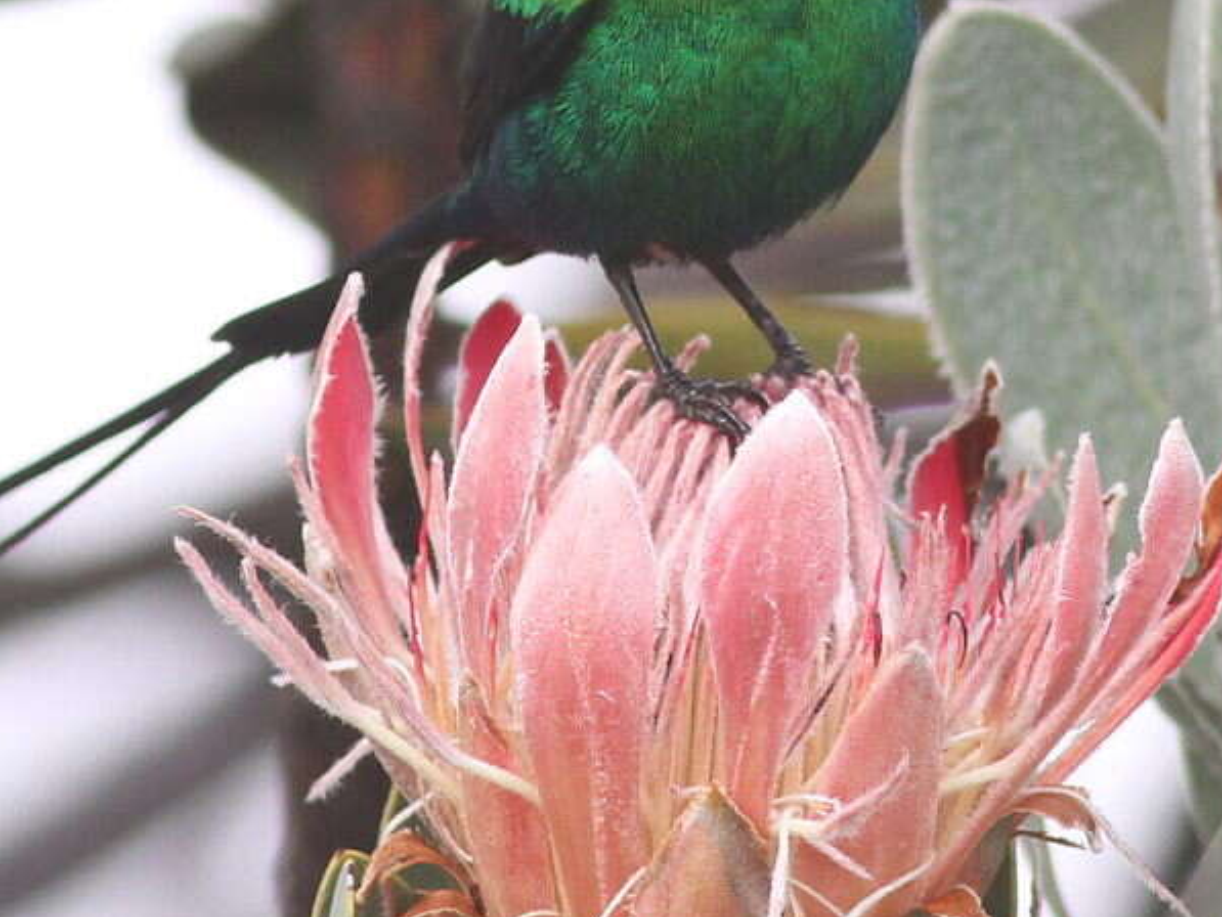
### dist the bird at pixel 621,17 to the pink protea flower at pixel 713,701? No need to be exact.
11 cm

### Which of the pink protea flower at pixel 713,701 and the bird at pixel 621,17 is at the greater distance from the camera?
the bird

